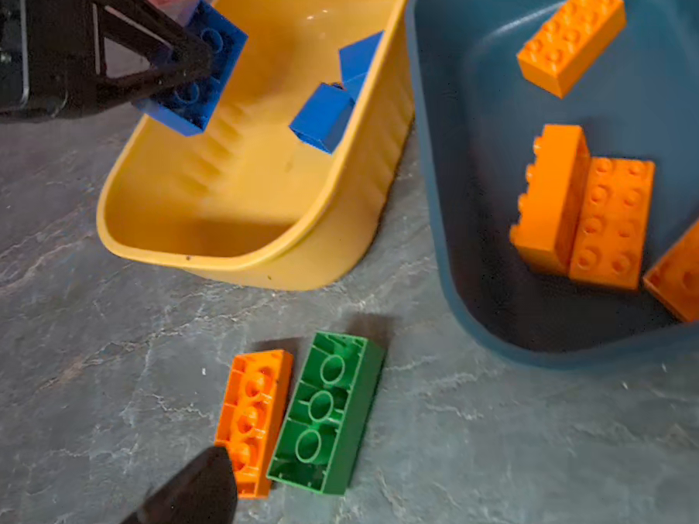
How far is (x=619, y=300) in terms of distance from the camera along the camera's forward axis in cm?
22.6

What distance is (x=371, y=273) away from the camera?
310 mm

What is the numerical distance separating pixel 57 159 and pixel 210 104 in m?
0.28

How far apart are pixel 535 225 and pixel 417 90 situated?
8.6 cm

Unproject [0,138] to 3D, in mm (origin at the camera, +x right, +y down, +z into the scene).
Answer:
(-329, -120, 603)

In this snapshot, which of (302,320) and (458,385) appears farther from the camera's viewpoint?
(302,320)

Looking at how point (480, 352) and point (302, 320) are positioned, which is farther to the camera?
point (302, 320)

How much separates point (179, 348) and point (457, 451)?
0.621ft

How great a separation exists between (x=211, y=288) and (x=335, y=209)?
131mm

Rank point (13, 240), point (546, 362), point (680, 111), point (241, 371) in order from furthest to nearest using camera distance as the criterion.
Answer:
point (13, 240) > point (241, 371) > point (680, 111) > point (546, 362)

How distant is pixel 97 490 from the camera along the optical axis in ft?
1.15

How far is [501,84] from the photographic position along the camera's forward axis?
0.31 meters

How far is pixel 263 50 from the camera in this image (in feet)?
1.38

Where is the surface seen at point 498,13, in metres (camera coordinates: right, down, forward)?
(0.095, -0.151, 0.312)

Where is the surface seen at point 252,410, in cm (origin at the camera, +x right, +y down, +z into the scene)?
(-4.5, 6.9, 30.3)

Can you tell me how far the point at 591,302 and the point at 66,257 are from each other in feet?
1.28

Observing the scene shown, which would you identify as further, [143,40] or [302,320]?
[302,320]

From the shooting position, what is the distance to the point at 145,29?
27.5 centimetres

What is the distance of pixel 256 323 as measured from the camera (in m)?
0.34

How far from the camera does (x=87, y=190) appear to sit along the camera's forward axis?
48.8 cm

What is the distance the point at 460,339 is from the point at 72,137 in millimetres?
428

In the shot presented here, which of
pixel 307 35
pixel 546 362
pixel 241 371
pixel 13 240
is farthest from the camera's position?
pixel 13 240

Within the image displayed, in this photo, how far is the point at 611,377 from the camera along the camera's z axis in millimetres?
220
